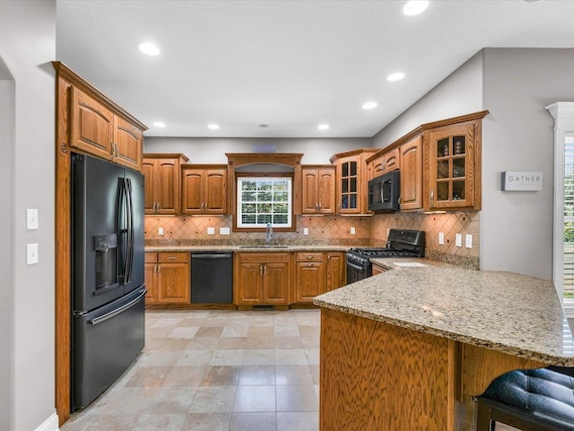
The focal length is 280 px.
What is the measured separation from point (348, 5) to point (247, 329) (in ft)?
11.0

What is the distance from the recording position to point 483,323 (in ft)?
3.64

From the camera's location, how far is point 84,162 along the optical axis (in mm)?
1879

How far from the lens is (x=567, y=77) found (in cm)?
243

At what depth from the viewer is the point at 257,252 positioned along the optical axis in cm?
416

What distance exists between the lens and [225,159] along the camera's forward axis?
15.7 feet

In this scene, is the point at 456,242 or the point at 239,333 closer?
the point at 456,242

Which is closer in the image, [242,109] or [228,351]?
[228,351]

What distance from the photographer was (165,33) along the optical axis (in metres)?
2.13

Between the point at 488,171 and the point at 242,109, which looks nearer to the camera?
the point at 488,171

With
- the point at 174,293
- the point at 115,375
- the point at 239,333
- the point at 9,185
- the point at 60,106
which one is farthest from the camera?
the point at 174,293

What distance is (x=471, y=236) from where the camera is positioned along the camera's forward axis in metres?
2.52

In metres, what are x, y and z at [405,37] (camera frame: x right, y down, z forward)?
(0.93, -1.41, 2.22)

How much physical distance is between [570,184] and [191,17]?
11.0 ft

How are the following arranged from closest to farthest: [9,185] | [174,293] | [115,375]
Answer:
[9,185] → [115,375] → [174,293]

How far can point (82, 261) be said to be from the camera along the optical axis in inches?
73.3

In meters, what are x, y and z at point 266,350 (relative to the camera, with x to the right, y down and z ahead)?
(-0.21, 1.40, 2.86)

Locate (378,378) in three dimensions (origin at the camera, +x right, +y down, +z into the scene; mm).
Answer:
(396, 703, 1208)

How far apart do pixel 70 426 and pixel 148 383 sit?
566 millimetres

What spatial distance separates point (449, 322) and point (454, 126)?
2.08 metres

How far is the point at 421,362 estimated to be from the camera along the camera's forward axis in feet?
3.65

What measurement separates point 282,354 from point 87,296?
5.98ft

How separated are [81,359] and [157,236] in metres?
2.96
